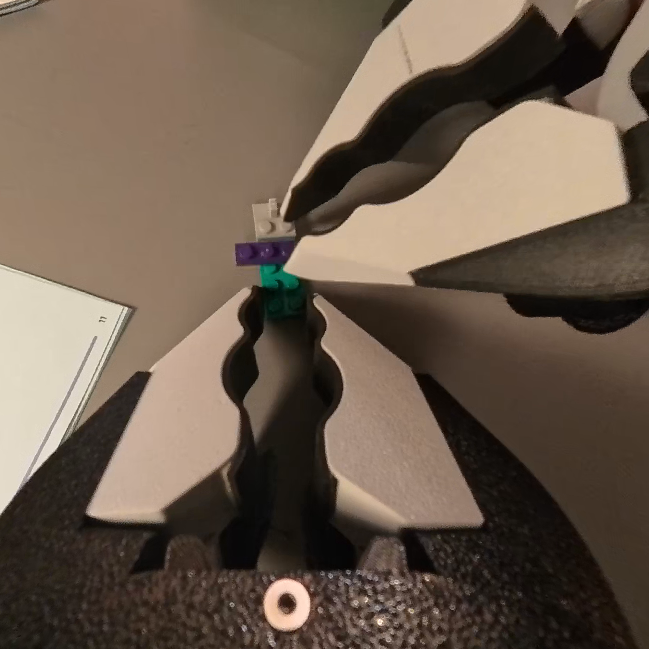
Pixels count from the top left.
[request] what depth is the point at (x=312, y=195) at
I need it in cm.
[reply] 13.4 centimeters from the camera.
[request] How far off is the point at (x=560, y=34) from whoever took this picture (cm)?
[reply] Maybe 8.9 centimeters.
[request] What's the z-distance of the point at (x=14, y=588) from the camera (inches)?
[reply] 1.9 inches from the camera.
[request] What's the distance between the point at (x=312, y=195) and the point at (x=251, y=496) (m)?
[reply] It's about 0.105 meters.
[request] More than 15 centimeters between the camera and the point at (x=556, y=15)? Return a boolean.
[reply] false
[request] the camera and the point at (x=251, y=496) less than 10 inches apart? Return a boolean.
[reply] true
